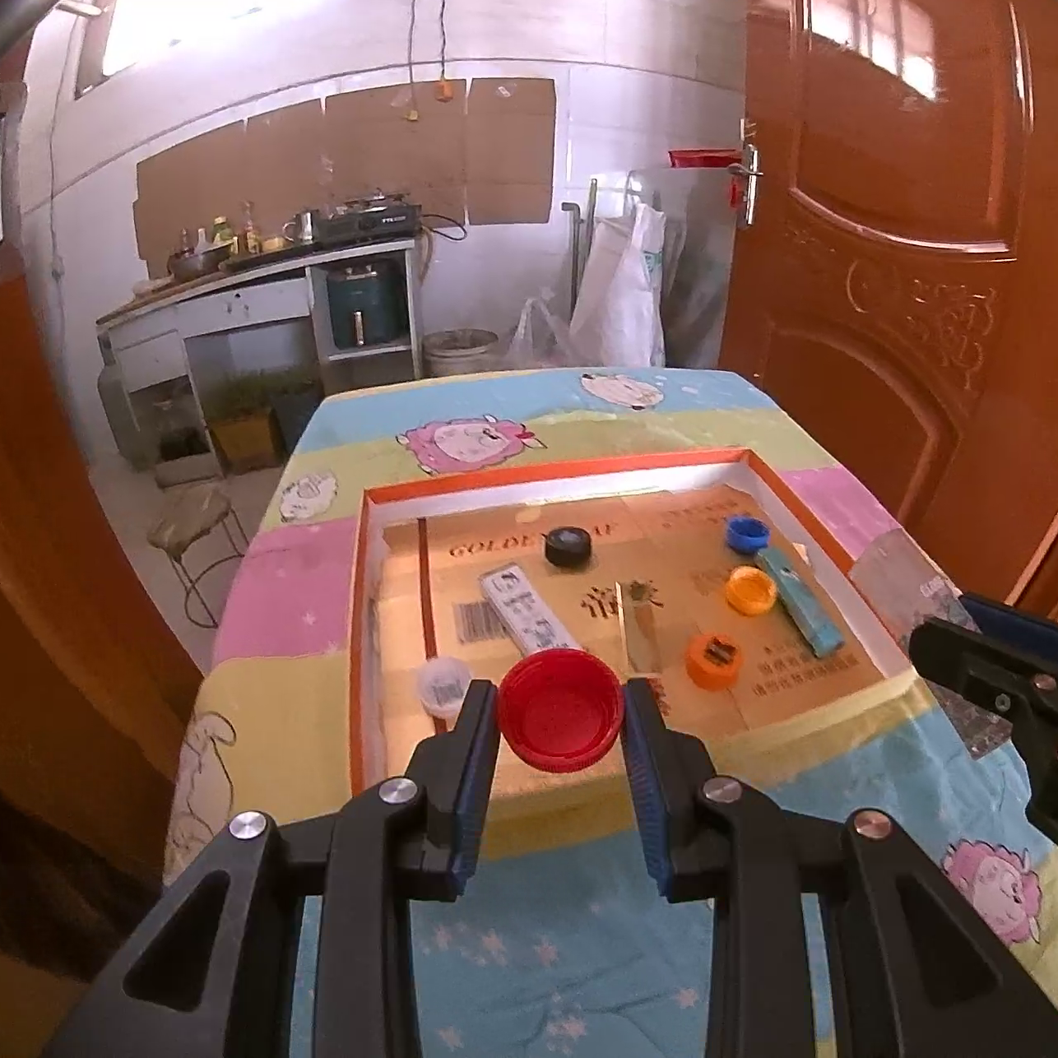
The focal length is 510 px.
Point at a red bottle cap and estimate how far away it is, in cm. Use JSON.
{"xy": [559, 699], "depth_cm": 12.0}
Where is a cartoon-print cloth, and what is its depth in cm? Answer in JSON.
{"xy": [559, 952], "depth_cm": 15.6}
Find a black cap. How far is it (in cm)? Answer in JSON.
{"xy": [568, 547], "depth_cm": 30.7}
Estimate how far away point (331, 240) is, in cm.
116.9
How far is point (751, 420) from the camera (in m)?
0.505
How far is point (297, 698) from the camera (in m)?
0.236
